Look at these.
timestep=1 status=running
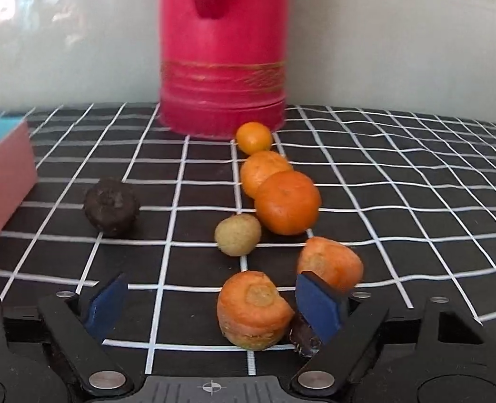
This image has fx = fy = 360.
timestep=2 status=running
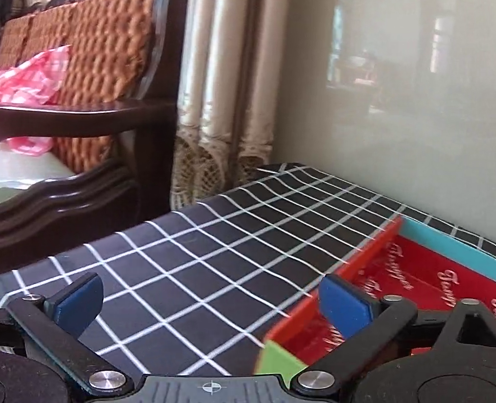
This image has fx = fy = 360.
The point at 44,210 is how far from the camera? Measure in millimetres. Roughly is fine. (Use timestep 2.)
It's about 580 mm away.
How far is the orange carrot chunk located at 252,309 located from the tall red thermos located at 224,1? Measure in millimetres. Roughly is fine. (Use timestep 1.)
They're about 262 mm apart.
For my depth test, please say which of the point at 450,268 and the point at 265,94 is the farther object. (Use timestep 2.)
The point at 265,94 lies farther out.
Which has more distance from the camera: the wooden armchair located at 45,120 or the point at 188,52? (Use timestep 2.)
The point at 188,52 lies farther out.
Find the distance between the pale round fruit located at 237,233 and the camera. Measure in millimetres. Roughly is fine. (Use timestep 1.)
About 200 mm.
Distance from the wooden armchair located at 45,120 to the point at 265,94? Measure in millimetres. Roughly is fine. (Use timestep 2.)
About 368 mm, straight-line.
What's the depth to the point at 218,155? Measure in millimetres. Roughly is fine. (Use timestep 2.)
Around 605 mm.
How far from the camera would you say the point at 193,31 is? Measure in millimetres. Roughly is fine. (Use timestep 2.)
It's roughly 561 mm from the lens.
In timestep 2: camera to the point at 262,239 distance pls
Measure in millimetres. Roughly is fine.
It's about 377 mm away.
